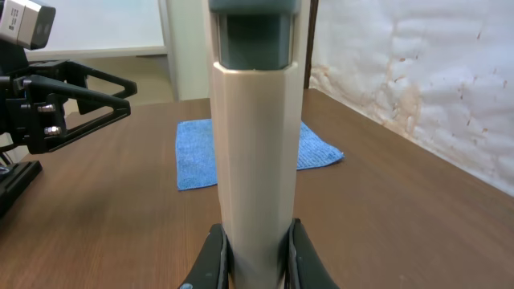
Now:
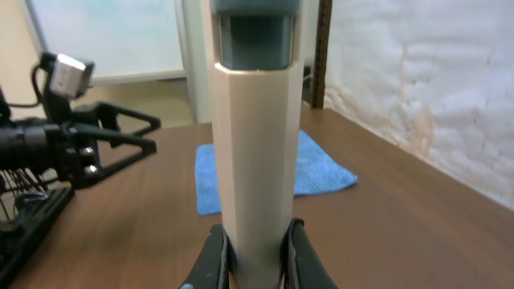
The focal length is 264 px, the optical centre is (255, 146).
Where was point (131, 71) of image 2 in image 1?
[107, 45]
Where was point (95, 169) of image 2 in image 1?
[56, 129]
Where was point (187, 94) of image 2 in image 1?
[168, 72]
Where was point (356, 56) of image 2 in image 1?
[344, 34]
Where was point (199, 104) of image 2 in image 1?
[181, 83]
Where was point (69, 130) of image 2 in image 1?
[23, 81]
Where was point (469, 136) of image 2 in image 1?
[455, 114]
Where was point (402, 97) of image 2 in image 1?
[390, 75]
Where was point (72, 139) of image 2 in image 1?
[27, 92]
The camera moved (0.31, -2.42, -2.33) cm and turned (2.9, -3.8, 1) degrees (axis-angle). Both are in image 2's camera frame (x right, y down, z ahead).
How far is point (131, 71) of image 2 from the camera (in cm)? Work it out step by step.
Match in image 1: (107, 45)
Lens distortion: small
With the camera's turn undone = (107, 45) rotated by (-2.9, 3.8, -1) degrees = (130, 65)
Parallax in y = 65 - 71 = -6 px, too small to triangulate
Depth by eye ≈ 132.4 cm
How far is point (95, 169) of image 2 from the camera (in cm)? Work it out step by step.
Match in image 1: (56, 129)
Lens distortion: small
With the camera's turn undone = (56, 129) rotated by (-2.9, 3.8, -1) degrees = (82, 146)
Parallax in y = 146 - 169 = -23 px
Pixels from centre = 146 - 146 = 0 px
Depth = (focal length * move down - pixels from centre * move ahead) / parallax = (264 * (-2.42) - 0 * (-2.33)) / (-23) = (-638.88 - 0) / (-23) = -638.88 / (-23) = 27.8 cm
